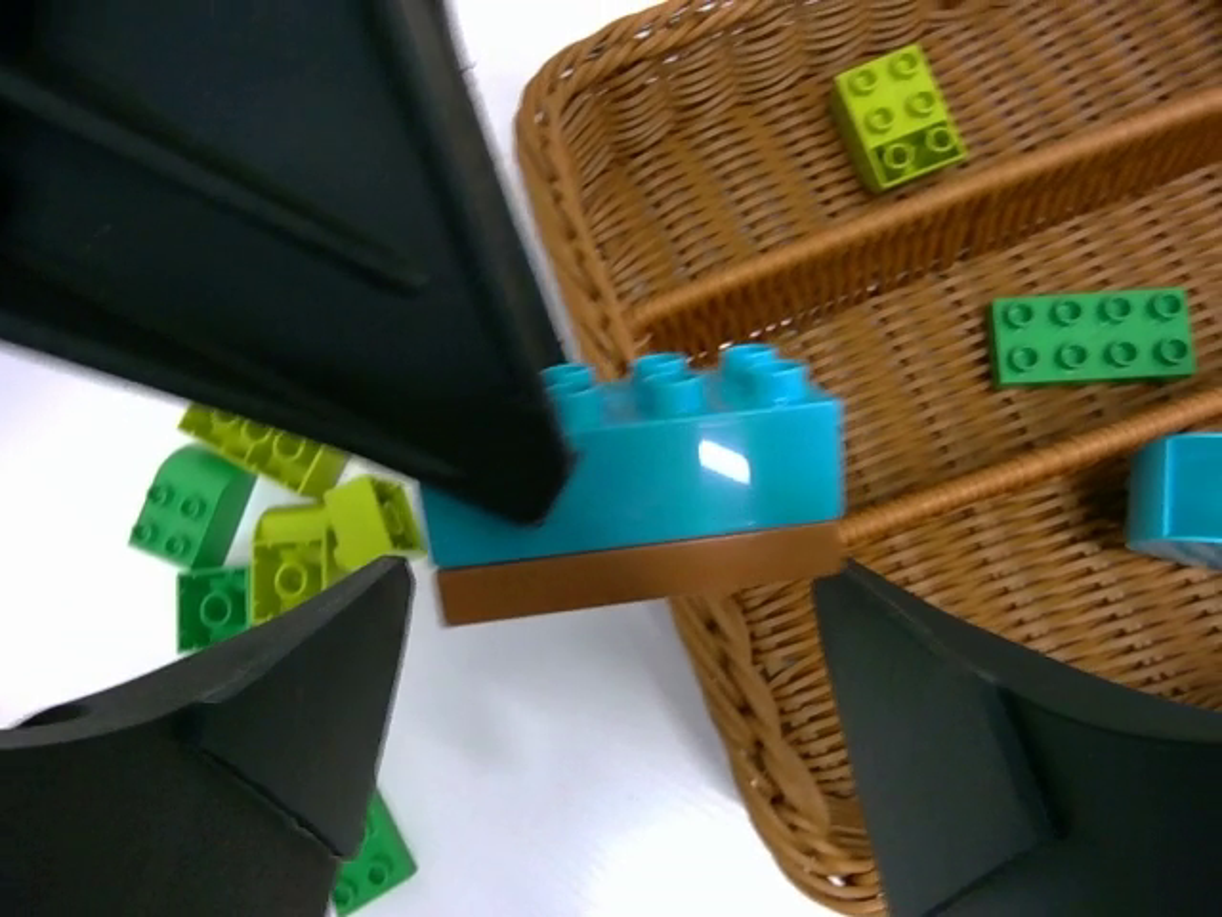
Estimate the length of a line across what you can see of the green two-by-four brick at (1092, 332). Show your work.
Physical size ≈ 3.1 cm
Edge pixels: (1090, 293), (1095, 381)
Apparent size = sqrt((1095 - 1090)^2 + (381 - 293)^2) = 88 px
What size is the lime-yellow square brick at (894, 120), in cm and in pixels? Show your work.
Physical size ≈ 4.5 cm
Edge pixels: (871, 62), (918, 177)
Apparent size = sqrt((918 - 871)^2 + (177 - 62)^2) = 124 px
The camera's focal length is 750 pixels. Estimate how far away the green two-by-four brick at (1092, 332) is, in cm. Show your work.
Depth = focal length * physical size / apparent size = 750 * 3.1 / 88 = 26.4 cm
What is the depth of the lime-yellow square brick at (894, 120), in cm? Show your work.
Depth = focal length * physical size / apparent size = 750 * 4.5 / 124 = 27.2 cm
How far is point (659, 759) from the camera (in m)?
0.276
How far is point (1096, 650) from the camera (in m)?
0.253
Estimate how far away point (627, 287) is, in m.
0.297
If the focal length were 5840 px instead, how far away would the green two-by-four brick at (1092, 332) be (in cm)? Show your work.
Depth = focal length * physical size / apparent size = 5840 * 3.1 / 88 = 205.7 cm
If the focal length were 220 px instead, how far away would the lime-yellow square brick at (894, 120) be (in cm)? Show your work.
Depth = focal length * physical size / apparent size = 220 * 4.5 / 124 = 8.0 cm
